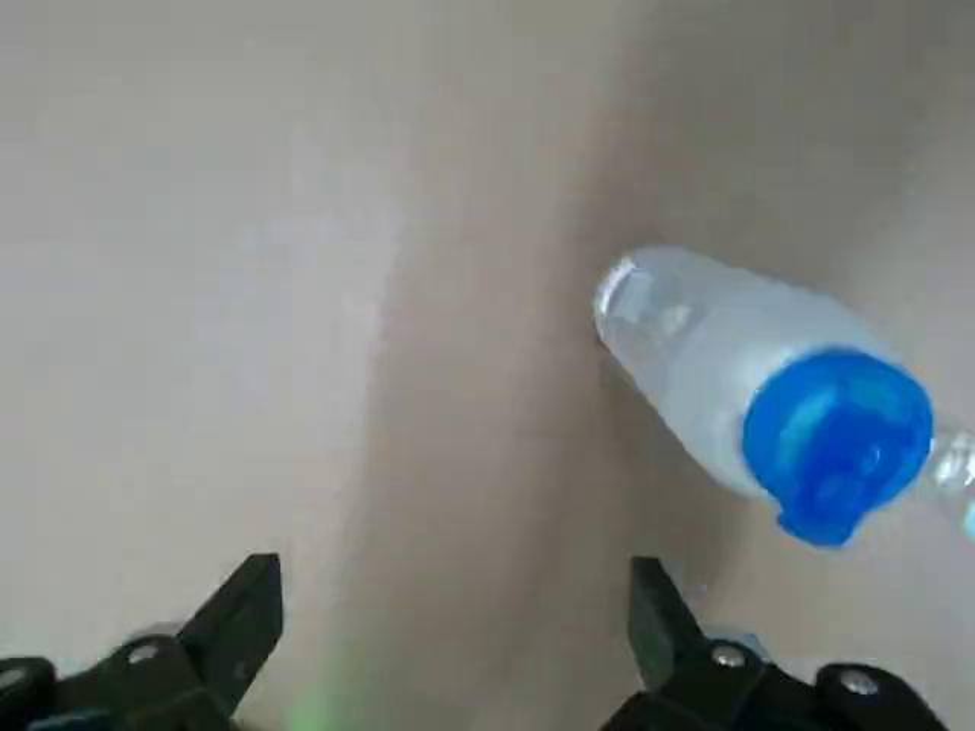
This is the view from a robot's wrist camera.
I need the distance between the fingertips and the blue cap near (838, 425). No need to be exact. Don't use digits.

five inches

